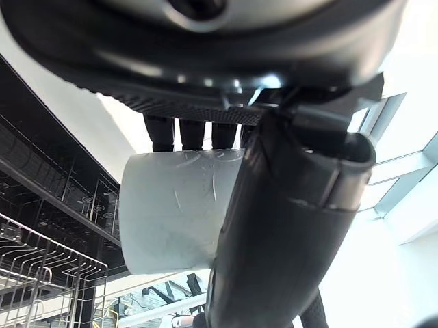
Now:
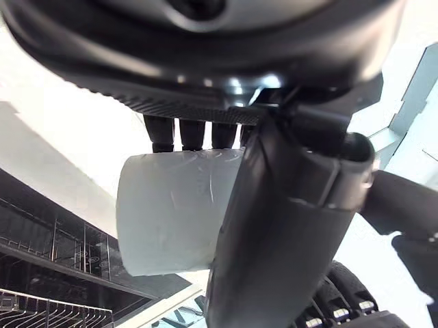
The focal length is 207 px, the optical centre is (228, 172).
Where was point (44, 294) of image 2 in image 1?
[47, 233]
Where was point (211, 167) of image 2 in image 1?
moved
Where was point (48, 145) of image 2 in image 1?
hidden
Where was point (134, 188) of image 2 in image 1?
moved
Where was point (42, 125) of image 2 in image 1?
hidden
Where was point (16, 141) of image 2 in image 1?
hidden
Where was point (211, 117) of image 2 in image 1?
on the gripper
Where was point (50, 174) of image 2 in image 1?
[74, 104]
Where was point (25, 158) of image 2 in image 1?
[52, 80]
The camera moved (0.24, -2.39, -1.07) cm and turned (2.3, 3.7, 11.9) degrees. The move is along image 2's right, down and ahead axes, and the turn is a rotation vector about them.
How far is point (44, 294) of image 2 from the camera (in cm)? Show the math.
Match in image 1: (47, 233)
Lens distortion: small
With the camera's turn undone = (47, 233) rotated by (-2.3, -3.7, -11.9) degrees = (38, 287)
Shift in y = 287 - 294 = -7 px, too small to triangulate
Depth by eye ≈ 39.8 cm
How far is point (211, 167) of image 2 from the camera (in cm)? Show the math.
Match in image 1: it moved, so can't triangulate
Depth by eye ≈ 10.2 cm
